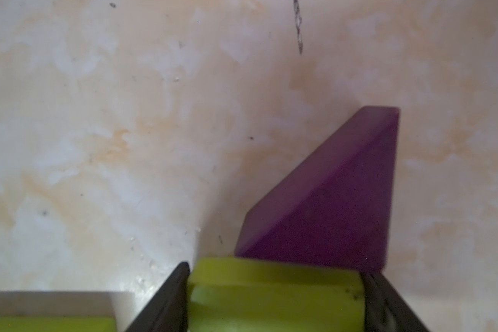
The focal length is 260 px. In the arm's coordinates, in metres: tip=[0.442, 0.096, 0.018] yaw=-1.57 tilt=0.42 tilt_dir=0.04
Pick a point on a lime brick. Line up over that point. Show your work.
Lime brick: pixel (274, 317)
Going straight down, the gripper lands at: (267, 281)
Offset right in the image ≈ 0.003 m
Offset up in the image ≈ -0.006 m
Image right, in the arm's axes = (cos(yaw), sin(yaw)) = (cos(-1.57), sin(-1.57)) = (0.001, -1.000)
Image up, in the arm's axes = (-sin(yaw), cos(yaw)) = (1.000, 0.001)
Move = offset right × image right + offset up × image up = 0.003 × (0.001, -1.000) + (-0.006) × (1.000, 0.001) = (-0.006, -0.003) m
New position = tip + move = (0.442, 0.096) + (-0.006, -0.003) = (0.436, 0.093) m
Length of the move = √((-0.006)² + (-0.003)²) = 0.007 m
Lined up to begin with (within 0.02 m)? 0.007 < 0.02, so yes
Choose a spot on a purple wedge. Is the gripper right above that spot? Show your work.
Purple wedge: pixel (330, 203)
Going straight down, the gripper lands at: (267, 281)
Offset right in the image ≈ 0.017 m
Offset up in the image ≈ 0.035 m
Image right, in the arm's axes = (cos(yaw), sin(yaw)) = (cos(-1.57), sin(-1.57)) = (0.001, -1.000)
Image up, in the arm's axes = (-sin(yaw), cos(yaw)) = (1.000, 0.001)
Move = offset right × image right + offset up × image up = 0.017 × (0.001, -1.000) + 0.035 × (1.000, 0.001) = (0.035, -0.017) m
New position = tip + move = (0.442, 0.096) + (0.035, -0.017) = (0.477, 0.079) m
Length of the move = √(0.035² + (-0.017)²) = 0.039 m
Lined up (within 0.02 m)? 0.039 ≥ 0.02, so no
